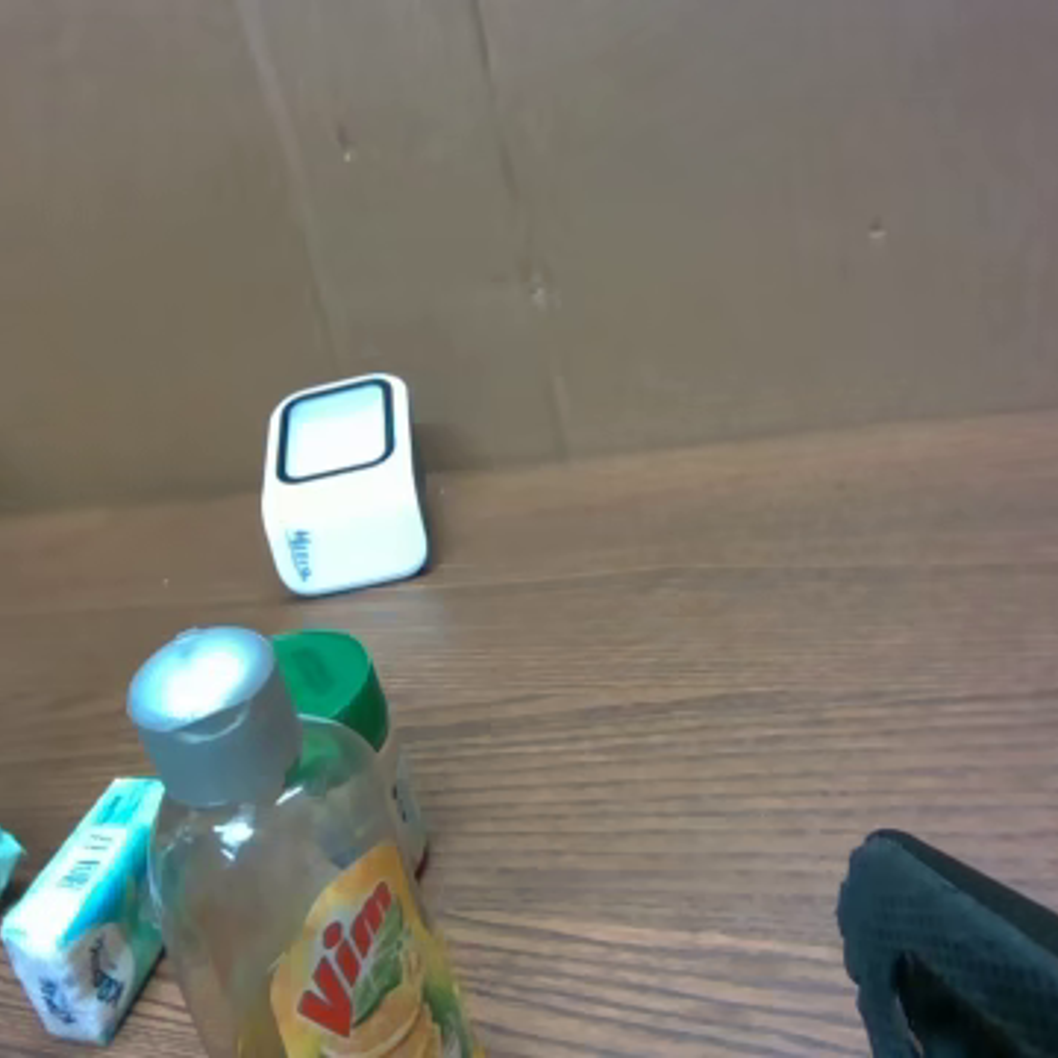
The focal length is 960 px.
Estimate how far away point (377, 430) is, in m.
0.556
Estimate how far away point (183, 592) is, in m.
0.613
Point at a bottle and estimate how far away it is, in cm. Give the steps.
Pixel: (310, 959)
Opposite edges: (155, 907), (393, 822)
Apparent size = sqrt((393 - 155)^2 + (907 - 822)^2) = 253 px
True size: about 5.3 cm
Distance = focal length * true size / apparent size = 960 * 5.3 / 253 = 20.1 cm
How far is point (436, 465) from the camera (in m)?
0.678
